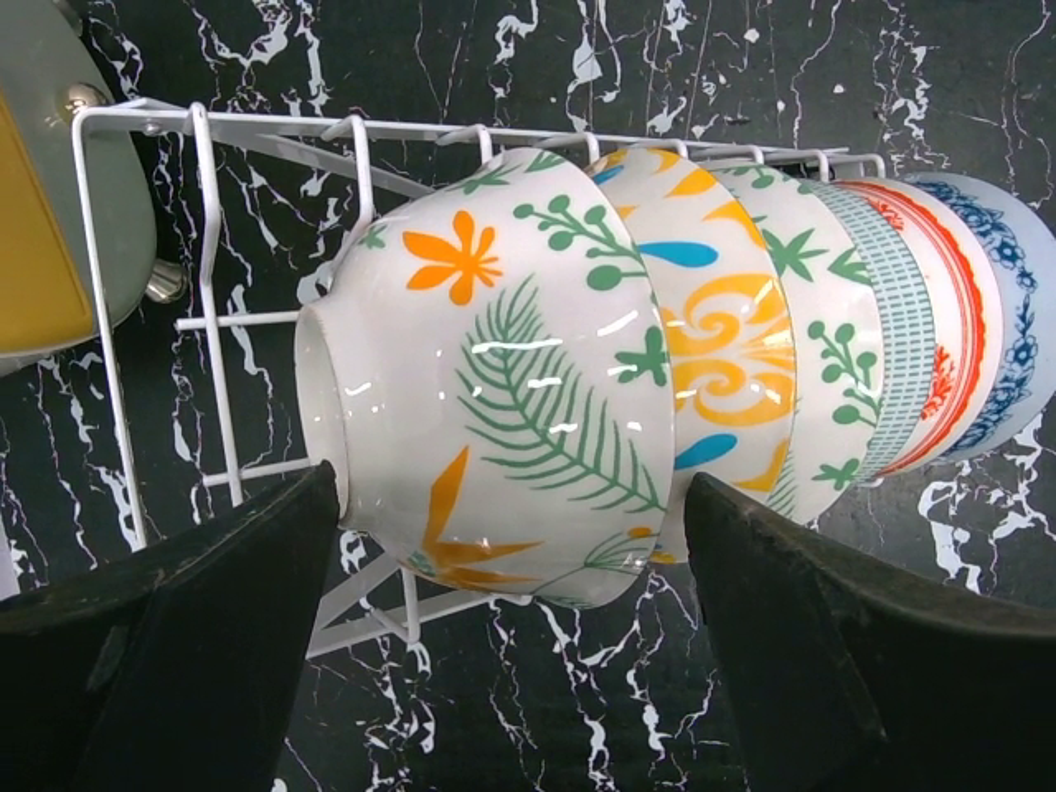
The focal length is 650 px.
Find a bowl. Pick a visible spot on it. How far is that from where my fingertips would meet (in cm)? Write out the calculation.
Where the fingertips would meet: at (508, 482), depth: about 14.9 cm
Bowl: at (485, 395), depth: about 12.1 cm
Forward = object depth - fingertip depth = 12.1 - 14.9 = -2.8 cm
Right of the fingertips: about -0.4 cm
Down from the fingertips: about -2.0 cm
Straight-line distance = sqrt(forward^2 + right^2 + down^2) = sqrt((-2.8)^2 + (-0.4)^2 + (-2.0)^2) = 3.5 cm
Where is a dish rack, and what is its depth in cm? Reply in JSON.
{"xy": [360, 627], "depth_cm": 20.4}
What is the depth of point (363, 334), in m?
0.129
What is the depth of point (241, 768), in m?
0.097
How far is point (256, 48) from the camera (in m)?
0.351
